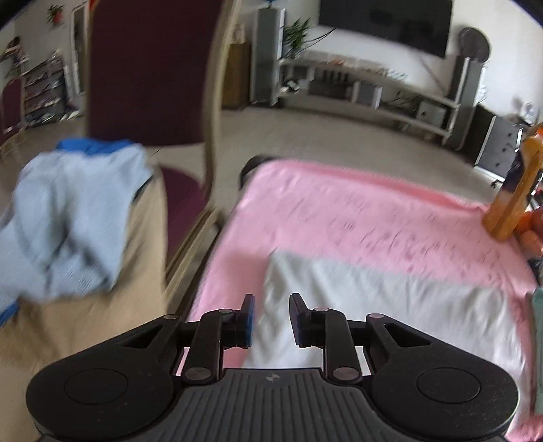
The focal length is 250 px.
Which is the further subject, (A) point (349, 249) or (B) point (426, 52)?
(B) point (426, 52)

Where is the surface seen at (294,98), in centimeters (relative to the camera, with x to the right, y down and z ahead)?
(15.0, -128.7, 200.6)

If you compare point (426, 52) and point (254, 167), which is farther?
point (426, 52)

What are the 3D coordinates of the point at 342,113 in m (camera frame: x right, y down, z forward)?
(0.583, -1.152, 2.011)

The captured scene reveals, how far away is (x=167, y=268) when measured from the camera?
1.002 ft

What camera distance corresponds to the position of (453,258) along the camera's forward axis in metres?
0.38

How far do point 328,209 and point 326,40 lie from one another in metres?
2.09

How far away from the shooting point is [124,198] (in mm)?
268

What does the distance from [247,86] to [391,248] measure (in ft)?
6.87

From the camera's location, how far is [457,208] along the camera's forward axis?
1.612 ft

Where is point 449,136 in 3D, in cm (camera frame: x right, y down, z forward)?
(151.9, -94.0, 172.6)

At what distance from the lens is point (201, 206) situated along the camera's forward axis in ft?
1.32

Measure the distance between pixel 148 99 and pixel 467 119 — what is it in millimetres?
2457

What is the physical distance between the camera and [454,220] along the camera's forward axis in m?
0.46

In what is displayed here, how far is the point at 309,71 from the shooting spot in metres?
1.81

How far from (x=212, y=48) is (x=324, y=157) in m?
1.19

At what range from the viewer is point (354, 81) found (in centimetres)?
176.8

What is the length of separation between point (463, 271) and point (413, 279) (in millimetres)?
131

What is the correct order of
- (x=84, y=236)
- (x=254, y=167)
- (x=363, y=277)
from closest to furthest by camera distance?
1. (x=84, y=236)
2. (x=363, y=277)
3. (x=254, y=167)

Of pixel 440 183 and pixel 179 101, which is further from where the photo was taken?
pixel 440 183

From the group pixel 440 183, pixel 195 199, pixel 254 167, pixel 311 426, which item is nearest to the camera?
pixel 311 426

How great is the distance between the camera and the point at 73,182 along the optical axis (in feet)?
0.72

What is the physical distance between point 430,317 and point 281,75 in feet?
7.29
